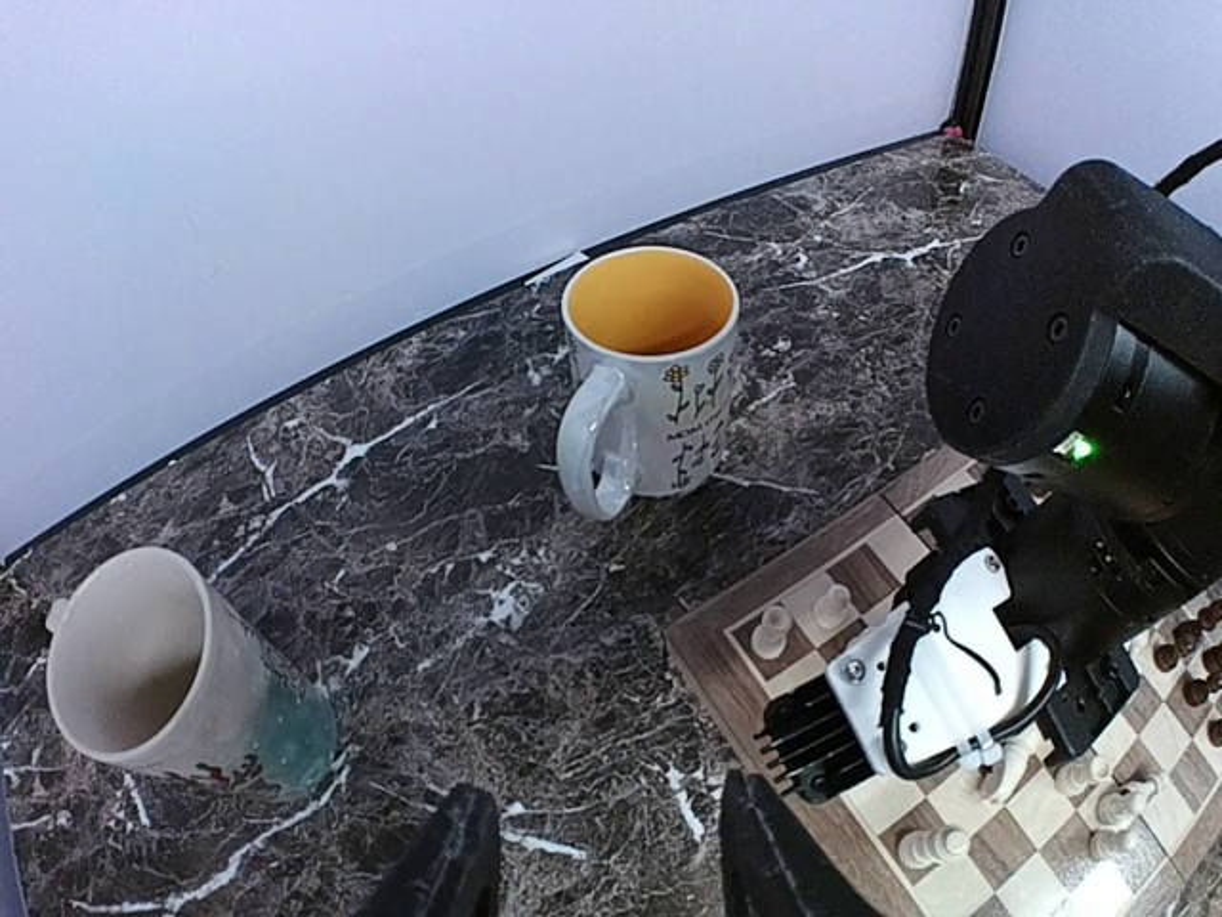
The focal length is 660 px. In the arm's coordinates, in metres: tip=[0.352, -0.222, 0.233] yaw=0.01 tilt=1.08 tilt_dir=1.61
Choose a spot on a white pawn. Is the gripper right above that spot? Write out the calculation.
White pawn: at (770, 635)
Going straight down, the gripper lands at: (638, 866)
Gap right in the picture ≈ 0.066 m
Gap up in the picture ≈ 0.100 m
Picture right, in the arm's axes = (cos(yaw), sin(yaw)) = (cos(0.01), sin(0.01)) = (1.000, 0.010)
Picture up, in the arm's axes = (-sin(yaw), cos(yaw)) = (-0.010, 1.000)
Move = gap right × picture right + gap up × picture up = 0.066 × (1.000, 0.010) + 0.100 × (-0.010, 1.000) = (0.065, 0.101) m
Goal = tip + move = (0.352, -0.222) + (0.065, 0.101) = (0.417, -0.121) m
Length of the move = √(0.065² + 0.101²) = 0.120 m
Lined up (within 0.02 m)? 0.120 ≥ 0.02, so no
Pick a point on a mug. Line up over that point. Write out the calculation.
Mug: at (652, 310)
Going straight down, the gripper lands at: (638, 866)
Gap right in the picture ≈ 0.022 m
Gap up in the picture ≈ 0.272 m
Picture right, in the arm's axes = (cos(yaw), sin(yaw)) = (cos(0.01), sin(0.01)) = (1.000, 0.010)
Picture up, in the arm's axes = (-sin(yaw), cos(yaw)) = (-0.010, 1.000)
Move = gap right × picture right + gap up × picture up = 0.022 × (1.000, 0.010) + 0.272 × (-0.010, 1.000) = (0.019, 0.272) m
Goal = tip + move = (0.352, -0.222) + (0.019, 0.272) = (0.371, 0.050) m
Length of the move = √(0.019² + 0.272²) = 0.273 m
Lined up already (within 0.02 m)? 0.273 ≥ 0.02, so no
